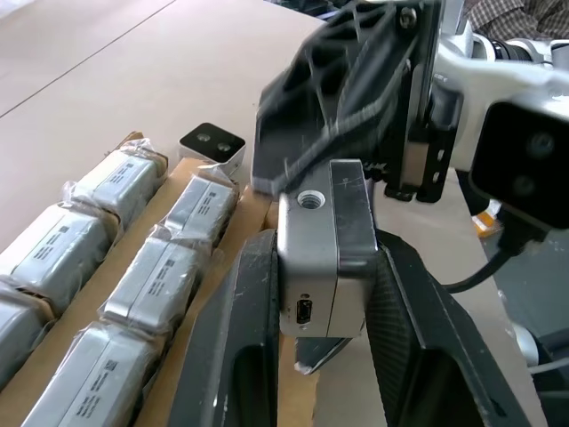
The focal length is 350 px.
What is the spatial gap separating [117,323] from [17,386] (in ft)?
0.12

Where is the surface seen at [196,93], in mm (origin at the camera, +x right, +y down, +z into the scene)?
(-84, -114, 330)

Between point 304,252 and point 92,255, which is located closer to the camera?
point 304,252

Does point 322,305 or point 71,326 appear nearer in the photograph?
point 322,305

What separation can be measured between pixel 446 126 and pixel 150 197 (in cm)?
15.6

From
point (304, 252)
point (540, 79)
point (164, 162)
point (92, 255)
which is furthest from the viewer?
point (164, 162)

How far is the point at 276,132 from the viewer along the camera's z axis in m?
0.10

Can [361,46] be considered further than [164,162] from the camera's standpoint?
No

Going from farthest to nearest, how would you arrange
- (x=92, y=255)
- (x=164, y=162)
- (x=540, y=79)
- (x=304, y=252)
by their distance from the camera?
(x=164, y=162) > (x=92, y=255) > (x=540, y=79) > (x=304, y=252)

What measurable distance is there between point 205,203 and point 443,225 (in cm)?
20.7

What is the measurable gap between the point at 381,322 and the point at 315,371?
0.252ft

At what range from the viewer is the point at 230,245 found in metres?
0.18

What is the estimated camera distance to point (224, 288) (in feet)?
0.23

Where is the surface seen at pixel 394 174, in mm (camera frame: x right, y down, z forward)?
(40, -15, 130)

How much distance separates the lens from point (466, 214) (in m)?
0.31

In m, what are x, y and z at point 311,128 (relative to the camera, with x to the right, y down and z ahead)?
(0.007, -0.024, 0.099)

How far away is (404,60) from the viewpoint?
0.322 ft

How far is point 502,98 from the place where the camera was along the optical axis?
11.9 centimetres

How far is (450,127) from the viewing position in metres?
0.12

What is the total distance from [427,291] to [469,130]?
0.288 ft

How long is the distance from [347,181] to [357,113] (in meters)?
0.02

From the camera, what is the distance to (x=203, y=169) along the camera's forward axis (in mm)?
202

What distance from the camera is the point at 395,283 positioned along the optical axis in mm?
69
